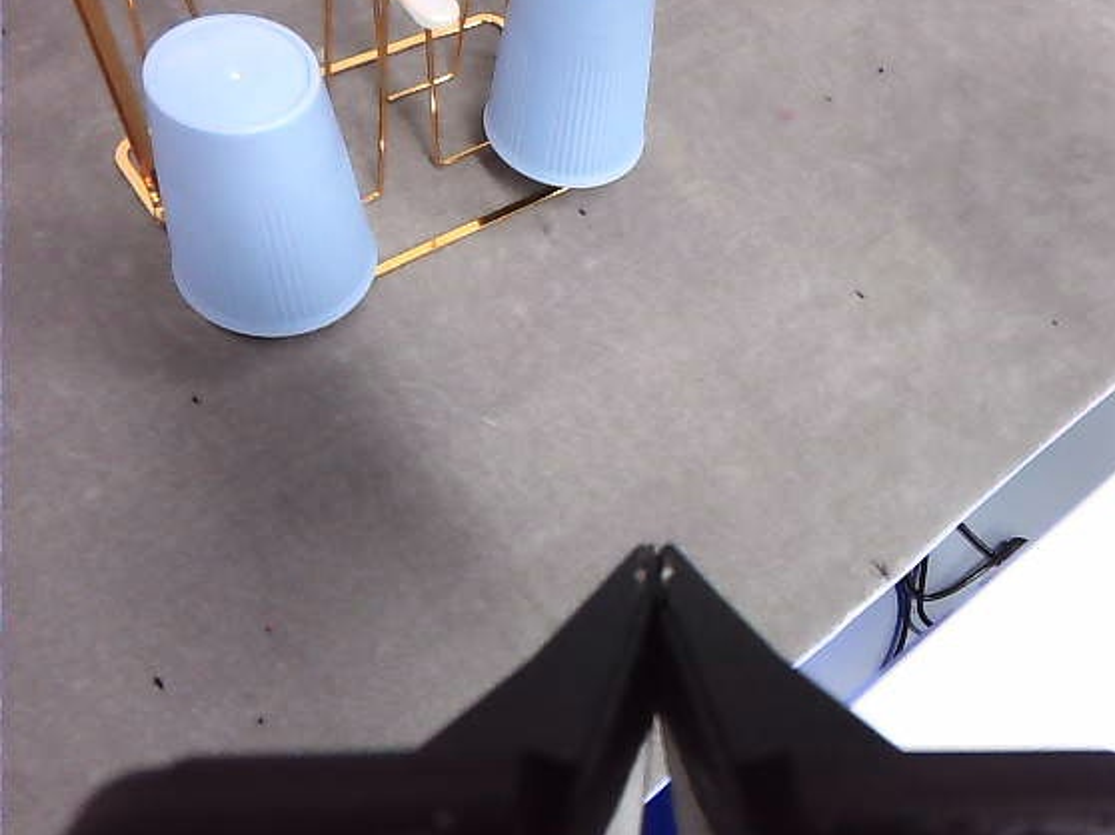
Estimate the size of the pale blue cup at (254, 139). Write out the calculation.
Real size ≈ 12.8 cm
Edge pixels: (235, 14), (285, 334)
Apparent size = √((285 - 235)² + (334 - 14)²) = 324 px
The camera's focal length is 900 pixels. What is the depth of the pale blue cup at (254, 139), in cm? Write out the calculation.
Depth = focal length × real size / apparent size = 900 × 12.8 / 324 = 35.6 cm
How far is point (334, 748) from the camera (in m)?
0.36
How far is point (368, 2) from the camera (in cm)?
54.3
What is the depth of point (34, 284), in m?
0.42
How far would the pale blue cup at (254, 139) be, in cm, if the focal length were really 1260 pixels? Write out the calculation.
Depth = focal length × real size / apparent size = 1260 × 12.8 / 324 = 49.8 cm
